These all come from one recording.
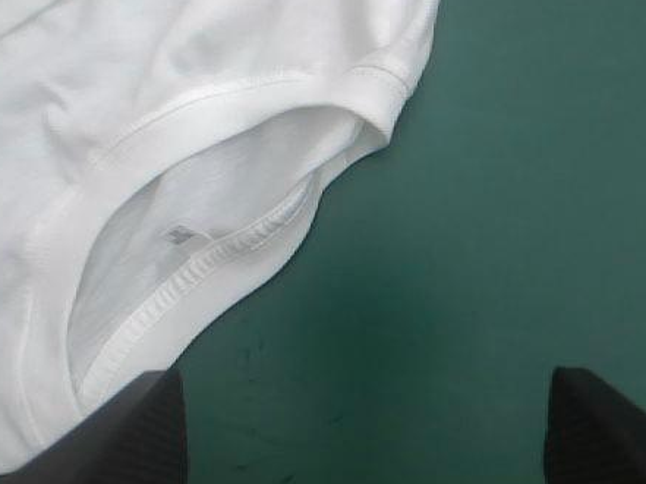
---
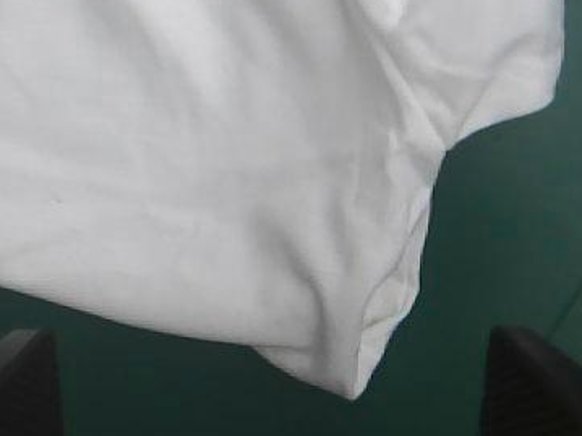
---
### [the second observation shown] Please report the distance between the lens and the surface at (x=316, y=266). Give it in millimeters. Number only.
227

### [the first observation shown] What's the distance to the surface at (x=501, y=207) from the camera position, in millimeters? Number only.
309

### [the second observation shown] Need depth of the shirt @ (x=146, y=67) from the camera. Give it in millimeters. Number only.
236

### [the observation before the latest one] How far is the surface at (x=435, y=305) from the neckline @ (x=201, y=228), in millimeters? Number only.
104

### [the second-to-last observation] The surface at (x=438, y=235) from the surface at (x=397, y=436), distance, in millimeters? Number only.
87

